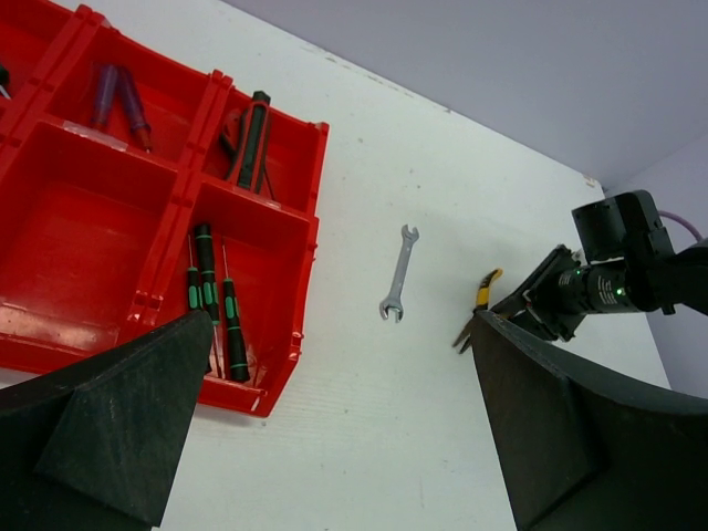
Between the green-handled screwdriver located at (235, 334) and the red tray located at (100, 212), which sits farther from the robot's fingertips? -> The red tray
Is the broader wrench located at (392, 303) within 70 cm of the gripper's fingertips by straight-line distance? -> Yes
